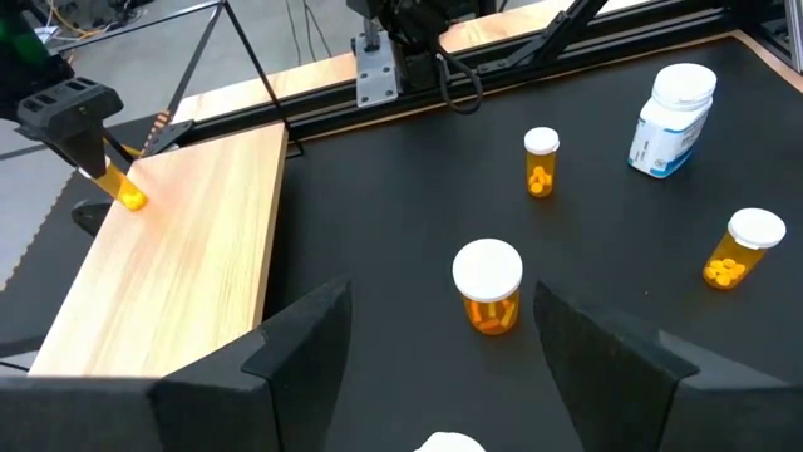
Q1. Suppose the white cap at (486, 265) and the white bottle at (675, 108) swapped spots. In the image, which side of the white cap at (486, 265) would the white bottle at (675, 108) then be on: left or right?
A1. left

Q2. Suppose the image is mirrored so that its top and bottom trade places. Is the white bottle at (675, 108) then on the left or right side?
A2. right

